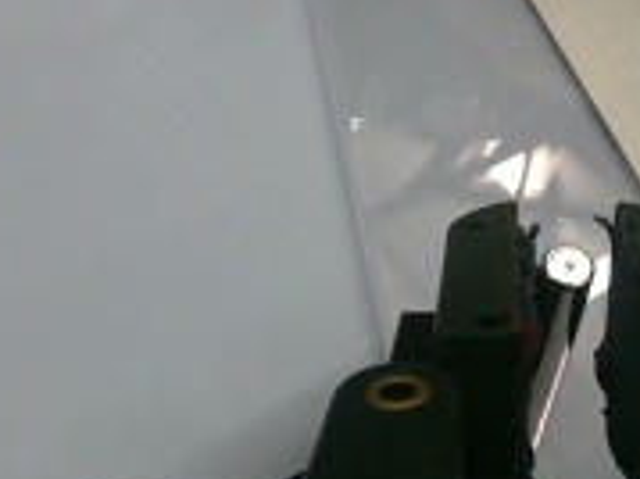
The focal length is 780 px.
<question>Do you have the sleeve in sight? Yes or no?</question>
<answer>Yes</answer>
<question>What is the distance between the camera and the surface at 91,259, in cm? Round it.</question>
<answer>18 cm</answer>
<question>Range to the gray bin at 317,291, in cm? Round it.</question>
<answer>Not in this picture</answer>
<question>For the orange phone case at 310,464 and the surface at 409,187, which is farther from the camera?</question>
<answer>Not in view</answer>
